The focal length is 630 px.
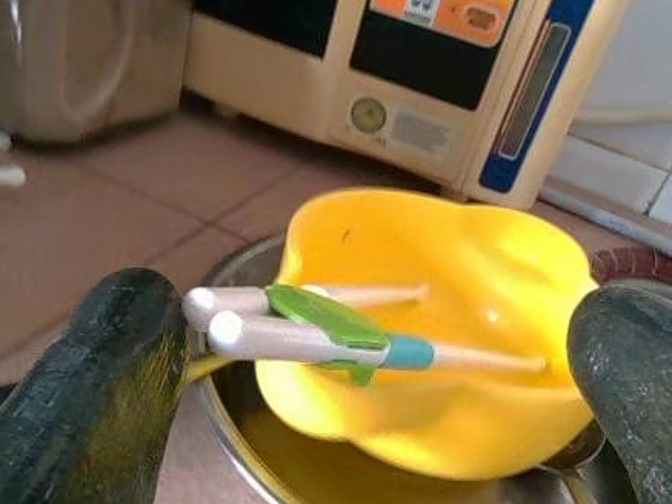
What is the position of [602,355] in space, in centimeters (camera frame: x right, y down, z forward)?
(4.0, 1.6, 9.1)

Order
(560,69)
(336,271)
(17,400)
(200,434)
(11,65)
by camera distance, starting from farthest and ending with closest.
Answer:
(560,69) > (11,65) > (336,271) > (200,434) > (17,400)

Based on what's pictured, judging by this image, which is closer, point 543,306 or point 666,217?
point 543,306

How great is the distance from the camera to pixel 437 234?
239 mm

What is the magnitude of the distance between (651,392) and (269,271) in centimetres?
15.7

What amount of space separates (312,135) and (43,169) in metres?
0.140

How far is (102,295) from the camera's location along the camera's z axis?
0.086 meters

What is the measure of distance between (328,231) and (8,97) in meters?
0.169

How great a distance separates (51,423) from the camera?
0.063 m

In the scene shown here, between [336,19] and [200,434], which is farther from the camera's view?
[336,19]

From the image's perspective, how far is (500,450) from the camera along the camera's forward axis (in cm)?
15.9

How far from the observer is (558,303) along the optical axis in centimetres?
21.9

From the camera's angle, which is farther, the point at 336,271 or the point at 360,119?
the point at 360,119

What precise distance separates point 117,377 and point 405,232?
0.567ft

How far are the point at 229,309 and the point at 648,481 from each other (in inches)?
2.61

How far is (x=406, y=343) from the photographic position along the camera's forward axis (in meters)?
0.126

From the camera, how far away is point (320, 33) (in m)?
0.328

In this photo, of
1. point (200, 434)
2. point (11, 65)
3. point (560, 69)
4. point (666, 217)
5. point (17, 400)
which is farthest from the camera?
point (666, 217)

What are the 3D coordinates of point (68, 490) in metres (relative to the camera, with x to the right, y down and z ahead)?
(-0.026, 0.023, 0.060)

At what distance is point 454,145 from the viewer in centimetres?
33.1

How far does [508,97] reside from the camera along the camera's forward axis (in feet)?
1.028

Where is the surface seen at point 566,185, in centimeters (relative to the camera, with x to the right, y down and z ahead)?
(17.6, -5.1, 47.1)

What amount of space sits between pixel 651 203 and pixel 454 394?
39.3 centimetres
